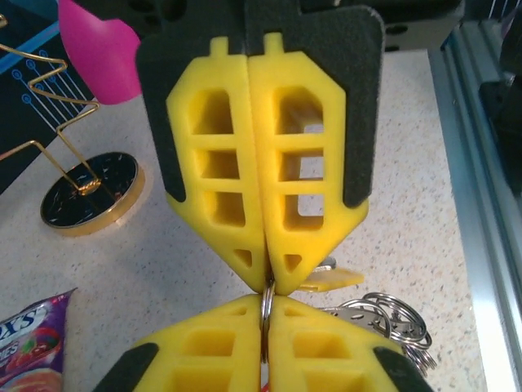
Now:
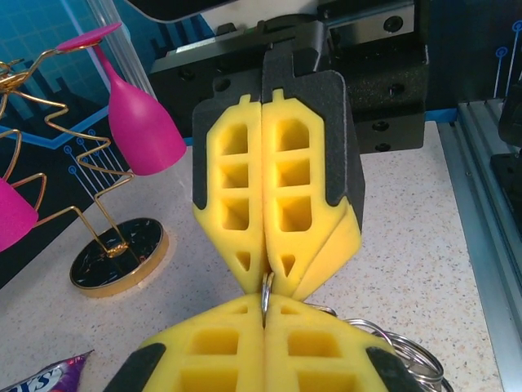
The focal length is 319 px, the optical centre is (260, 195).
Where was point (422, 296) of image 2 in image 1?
[405, 226]
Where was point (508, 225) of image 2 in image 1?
[491, 156]
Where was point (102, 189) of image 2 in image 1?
[64, 120]
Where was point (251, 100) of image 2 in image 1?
moved
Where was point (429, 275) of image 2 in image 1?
[412, 206]
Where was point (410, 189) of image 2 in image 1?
[397, 119]
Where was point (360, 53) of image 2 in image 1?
moved
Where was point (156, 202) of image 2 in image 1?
[127, 134]
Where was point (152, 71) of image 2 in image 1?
moved
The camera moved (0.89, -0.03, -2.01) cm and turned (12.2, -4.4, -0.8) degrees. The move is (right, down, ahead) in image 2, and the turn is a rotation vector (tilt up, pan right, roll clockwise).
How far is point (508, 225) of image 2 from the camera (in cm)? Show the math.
Match in image 1: (491, 156)
Lens distortion: small
Corrected for the turn = (491, 156) rotated by (-12.2, 4.4, 0.8) degrees = (530, 228)
Shift in x = 530 - 508 = 22 px
Pixels from centre = 530 - 260 = 270 px
Depth = (focal length * move right - pixels from centre * move ahead) / shift = (319 * 0.89 - 270 * (-2.01)) / 22 = (283.91 - (-542.7)) / 22 = 826.61 / 22 = 37.6 cm
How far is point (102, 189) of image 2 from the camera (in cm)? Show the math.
Match in image 1: (64, 120)
Lens distortion: small
Corrected for the turn = (64, 120) rotated by (-12.2, 4.4, 0.8) degrees = (101, 189)
Shift in x = 101 - 102 = -1 px, too small to triangulate
Estimated depth ≈ 74.2 cm
